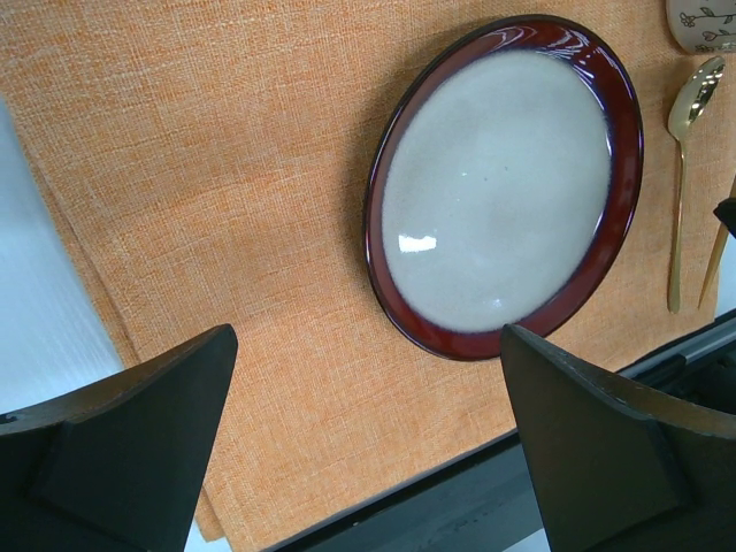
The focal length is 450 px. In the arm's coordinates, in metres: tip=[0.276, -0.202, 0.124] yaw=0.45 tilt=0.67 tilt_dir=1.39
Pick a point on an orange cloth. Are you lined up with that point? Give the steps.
Orange cloth: at (200, 135)
Spot straight below the gripper: (286, 253)
Error right in the picture: about -0.035 m
Error up in the picture: about 0.060 m
Picture right, in the arm's axes = (cos(yaw), sin(yaw)) = (cos(0.45), sin(0.45)) = (0.900, 0.435)
Picture up, in the arm's axes = (-sin(yaw), cos(yaw)) = (-0.435, 0.900)
Move = error right * picture right + error up * picture up = -0.035 * (0.900, 0.435) + 0.060 * (-0.435, 0.900) = (-0.058, 0.039) m
New position = tip + move = (0.276, -0.202) + (-0.058, 0.039) = (0.218, -0.163) m
Length of the move = sqrt((-0.058)^2 + 0.039^2) = 0.070 m
Lined up (within 0.02 m)? 0.070 >= 0.02, so no
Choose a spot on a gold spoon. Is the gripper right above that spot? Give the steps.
Gold spoon: at (694, 97)
Spot straight below the gripper: (286, 253)
Error right in the picture: about 0.282 m
Error up in the picture: about 0.079 m
Picture right, in the arm's axes = (cos(yaw), sin(yaw)) = (cos(0.45), sin(0.45)) = (0.900, 0.435)
Picture up, in the arm's axes = (-sin(yaw), cos(yaw)) = (-0.435, 0.900)
Move = error right * picture right + error up * picture up = 0.282 * (0.900, 0.435) + 0.079 * (-0.435, 0.900) = (0.219, 0.194) m
New position = tip + move = (0.276, -0.202) + (0.219, 0.194) = (0.495, -0.008) m
Length of the move = sqrt(0.219^2 + 0.194^2) = 0.293 m
Lined up (within 0.02 m)? 0.293 >= 0.02, so no
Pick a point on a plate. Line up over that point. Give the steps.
Plate: at (504, 183)
Spot straight below the gripper: (286, 253)
Error right in the picture: about 0.131 m
Error up in the picture: about 0.030 m
Picture right, in the arm's axes = (cos(yaw), sin(yaw)) = (cos(0.45), sin(0.45)) = (0.900, 0.435)
Picture up, in the arm's axes = (-sin(yaw), cos(yaw)) = (-0.435, 0.900)
Move = error right * picture right + error up * picture up = 0.131 * (0.900, 0.435) + 0.030 * (-0.435, 0.900) = (0.105, 0.084) m
New position = tip + move = (0.276, -0.202) + (0.105, 0.084) = (0.381, -0.118) m
Length of the move = sqrt(0.105^2 + 0.084^2) = 0.134 m
Lined up before moving (within 0.02 m)? 0.134 >= 0.02, so no
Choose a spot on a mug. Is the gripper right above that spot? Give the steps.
Mug: at (702, 23)
Spot straight below the gripper: (286, 253)
Error right in the picture: about 0.254 m
Error up in the picture: about 0.119 m
Picture right, in the arm's axes = (cos(yaw), sin(yaw)) = (cos(0.45), sin(0.45)) = (0.900, 0.435)
Picture up, in the arm's axes = (-sin(yaw), cos(yaw)) = (-0.435, 0.900)
Move = error right * picture right + error up * picture up = 0.254 * (0.900, 0.435) + 0.119 * (-0.435, 0.900) = (0.177, 0.218) m
New position = tip + move = (0.276, -0.202) + (0.177, 0.218) = (0.453, 0.016) m
Length of the move = sqrt(0.177^2 + 0.218^2) = 0.281 m
Lined up (within 0.02 m)? 0.281 >= 0.02, so no
